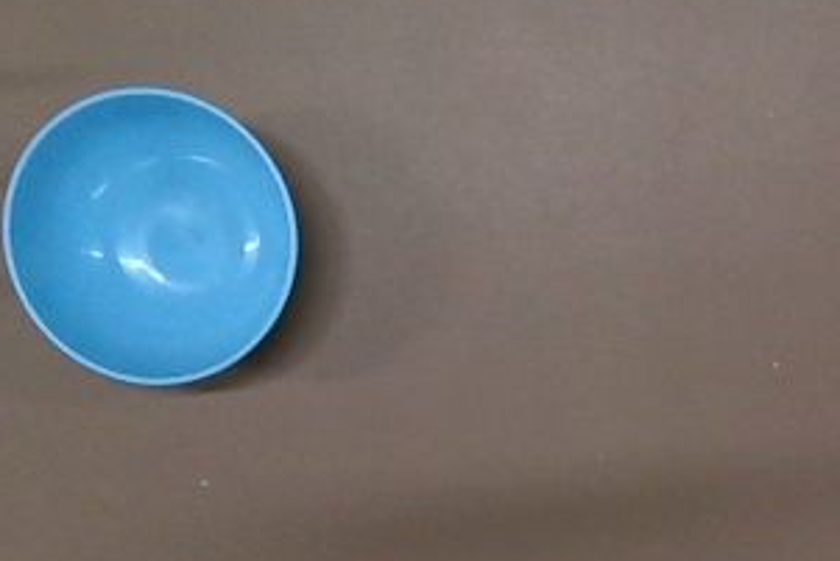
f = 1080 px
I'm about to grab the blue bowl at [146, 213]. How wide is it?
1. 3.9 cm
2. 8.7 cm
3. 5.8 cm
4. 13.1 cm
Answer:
4
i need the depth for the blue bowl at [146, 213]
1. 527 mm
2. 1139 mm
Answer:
1
